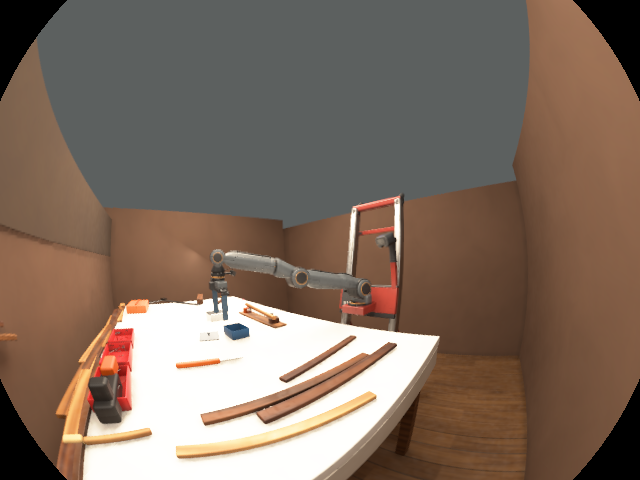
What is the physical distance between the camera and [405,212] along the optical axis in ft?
7.101

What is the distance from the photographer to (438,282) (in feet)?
6.186

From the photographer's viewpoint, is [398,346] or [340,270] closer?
[398,346]

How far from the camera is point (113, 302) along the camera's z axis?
1.575m

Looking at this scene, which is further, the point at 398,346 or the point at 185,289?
the point at 185,289

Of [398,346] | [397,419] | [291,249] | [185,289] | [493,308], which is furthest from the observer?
[291,249]

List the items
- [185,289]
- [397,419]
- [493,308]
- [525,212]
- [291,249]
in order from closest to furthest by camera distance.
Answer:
1. [397,419]
2. [525,212]
3. [493,308]
4. [185,289]
5. [291,249]

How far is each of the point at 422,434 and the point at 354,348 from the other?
0.876 meters

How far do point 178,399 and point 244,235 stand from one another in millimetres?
2872

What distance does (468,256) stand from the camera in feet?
5.505

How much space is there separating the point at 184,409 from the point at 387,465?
3.472 ft

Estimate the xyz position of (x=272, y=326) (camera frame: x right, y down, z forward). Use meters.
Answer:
(-0.271, 0.493, 1.108)

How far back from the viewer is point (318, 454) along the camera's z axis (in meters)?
0.254

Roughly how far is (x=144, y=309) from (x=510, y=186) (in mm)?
3346

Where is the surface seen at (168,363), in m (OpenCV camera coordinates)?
(-0.586, 0.478, 0.564)

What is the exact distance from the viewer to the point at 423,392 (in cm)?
121.4

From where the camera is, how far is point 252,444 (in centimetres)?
26.2

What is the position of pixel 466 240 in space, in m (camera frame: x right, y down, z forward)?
(1.420, 0.005, 1.696)

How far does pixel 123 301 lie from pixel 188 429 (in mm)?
2538

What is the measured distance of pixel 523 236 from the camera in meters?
1.279

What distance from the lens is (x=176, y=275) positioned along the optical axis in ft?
7.449

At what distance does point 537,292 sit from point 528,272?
394 millimetres

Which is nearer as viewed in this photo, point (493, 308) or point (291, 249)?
point (493, 308)
